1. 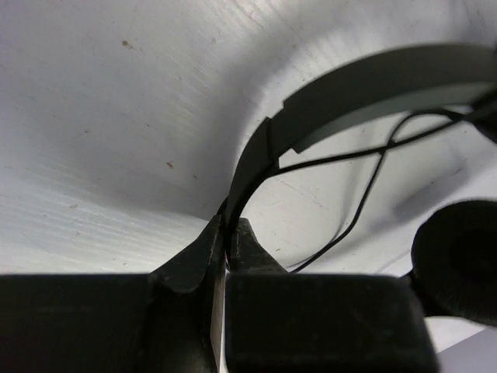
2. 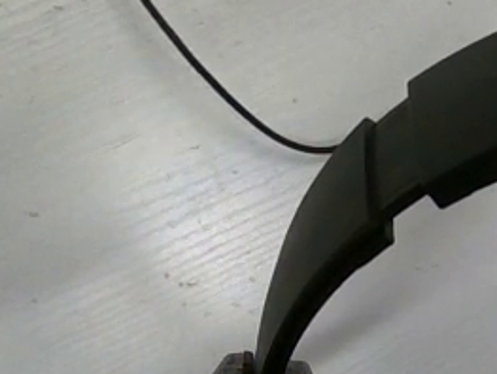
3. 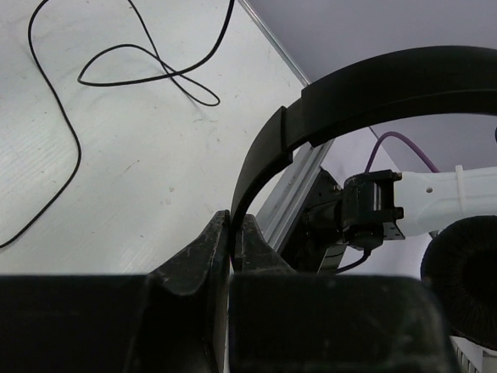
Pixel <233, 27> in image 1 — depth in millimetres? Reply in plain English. The z-distance from the camera to pixel <233, 27> in image 1 is 96mm.
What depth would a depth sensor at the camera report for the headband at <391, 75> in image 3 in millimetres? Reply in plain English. The estimated depth of the headband at <391, 75> in image 3 from the camera is 86mm.
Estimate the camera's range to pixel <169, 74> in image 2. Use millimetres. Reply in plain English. The range from the camera to pixel <169, 74> in image 2 is 253mm.
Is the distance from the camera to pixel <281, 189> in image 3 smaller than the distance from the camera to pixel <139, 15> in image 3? no
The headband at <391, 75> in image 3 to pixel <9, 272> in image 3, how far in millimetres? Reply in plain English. The headband at <391, 75> in image 3 and pixel <9, 272> in image 3 are 315mm apart.
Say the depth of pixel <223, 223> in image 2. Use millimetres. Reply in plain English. In camera coordinates, pixel <223, 223> in image 2 has a depth of 264mm.
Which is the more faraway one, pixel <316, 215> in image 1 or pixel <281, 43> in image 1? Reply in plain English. Comparing how far pixel <316, 215> in image 1 and pixel <281, 43> in image 1 are from the camera, the farther is pixel <316, 215> in image 1.
